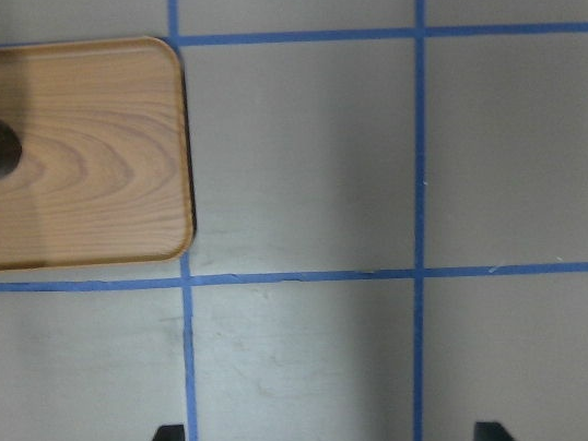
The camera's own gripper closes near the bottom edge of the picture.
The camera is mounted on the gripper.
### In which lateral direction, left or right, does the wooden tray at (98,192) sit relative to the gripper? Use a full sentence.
Horizontally, the wooden tray at (98,192) is offset from the gripper to the left.

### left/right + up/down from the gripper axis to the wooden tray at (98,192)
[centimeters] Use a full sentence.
The alignment correction needed for the wooden tray at (98,192) in the gripper's own frame is 20.4 centimeters left and 8.5 centimeters up.

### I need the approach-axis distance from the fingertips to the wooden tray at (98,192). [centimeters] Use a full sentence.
The gripper's remaining advance to be level with the wooden tray at (98,192) is 36.4 centimeters.

